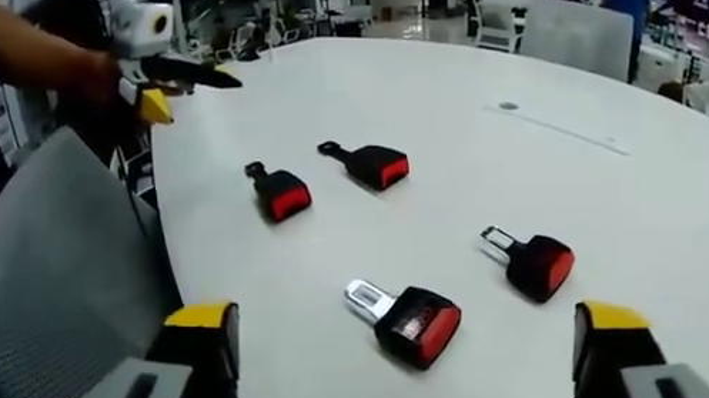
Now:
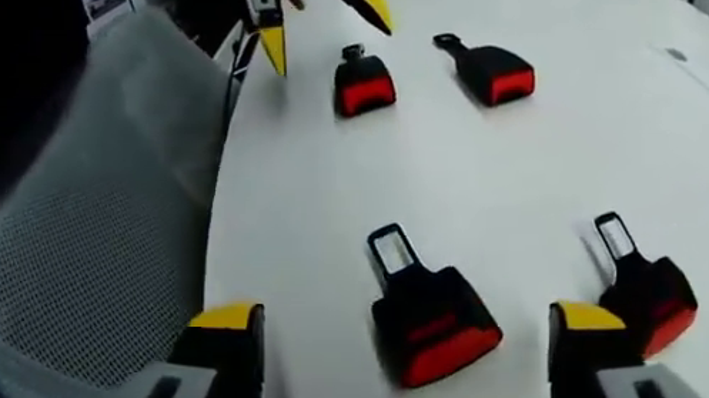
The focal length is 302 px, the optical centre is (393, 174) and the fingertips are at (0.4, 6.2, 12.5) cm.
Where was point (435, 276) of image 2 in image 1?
[403, 294]
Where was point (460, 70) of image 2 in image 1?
[349, 169]
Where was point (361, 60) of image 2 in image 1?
[271, 175]
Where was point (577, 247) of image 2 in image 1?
[475, 254]
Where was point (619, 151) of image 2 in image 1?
[481, 191]
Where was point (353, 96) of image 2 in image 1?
[279, 204]
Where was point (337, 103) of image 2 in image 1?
[267, 212]
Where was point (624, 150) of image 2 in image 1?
[484, 189]
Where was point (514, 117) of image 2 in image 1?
[402, 193]
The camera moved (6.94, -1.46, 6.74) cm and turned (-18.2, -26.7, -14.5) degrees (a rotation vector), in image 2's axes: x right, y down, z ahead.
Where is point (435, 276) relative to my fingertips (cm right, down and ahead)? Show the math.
Same point in image 1: (403, 294)
Lens distortion: small
Corrected for the turn = (403, 294) rotated by (18.2, 26.7, 14.5) degrees = (529, 216)
Shift in x = 529 - 435 = 94 px
Pixels from centre = 529 - 393 = 136 px
Depth = (focal length * move right - pixels from centre * move ahead) / shift = (302 * 6.94 - 136 * 6.74) / 94 = (2095.88 - 916.64) / 94 = 1179.24 / 94 = 12.5 cm
Right of the camera: about 1.8 cm
Down from the camera: about 4.5 cm
Offset = (right, down, depth) - fingertips = (1.8, 4.5, 12.5) - (0.4, 6.2, 12.5) = (1.4, -1.7, 0.0) cm
Between the fingers? maybe
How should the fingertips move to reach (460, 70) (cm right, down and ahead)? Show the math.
Same point in image 1: (349, 169)
Lens distortion: too large to triangulate
Depth: about 26.6 cm
Right of the camera: about 6.2 cm
Down from the camera: about -9.7 cm
Offset = (right, down, depth) - fingertips = (6.2, -9.7, 26.6) - (0.4, 6.2, 12.5) = (5.8, -15.9, 14.1) cm
Between the fingers? no
